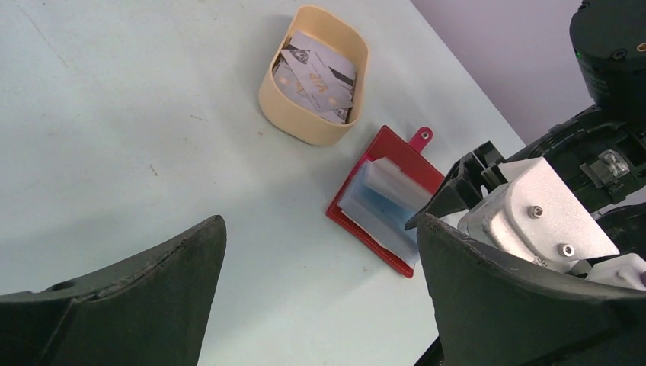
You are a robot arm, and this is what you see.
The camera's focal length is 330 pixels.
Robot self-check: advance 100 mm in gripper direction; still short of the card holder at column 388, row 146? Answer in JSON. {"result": true}
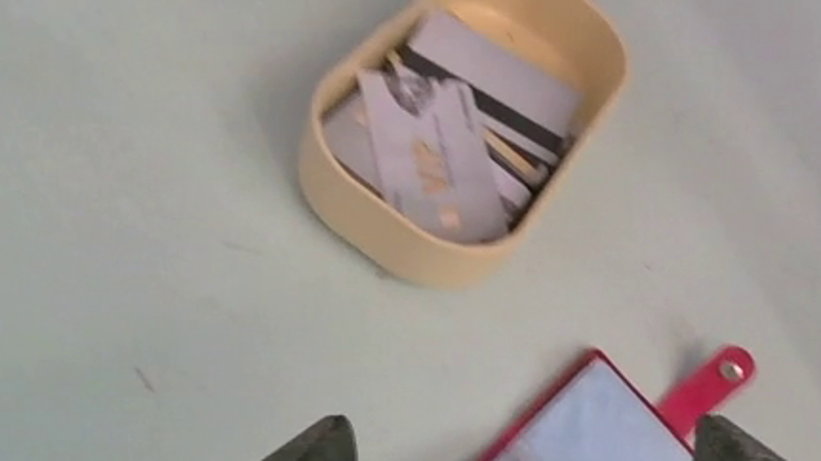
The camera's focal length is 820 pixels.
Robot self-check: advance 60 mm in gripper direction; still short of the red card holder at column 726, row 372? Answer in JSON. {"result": true}
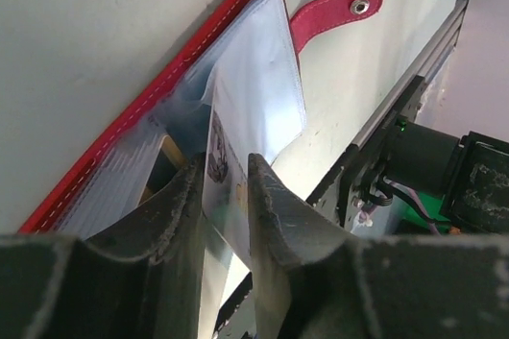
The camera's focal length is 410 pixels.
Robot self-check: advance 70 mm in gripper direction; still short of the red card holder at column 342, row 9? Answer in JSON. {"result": true}
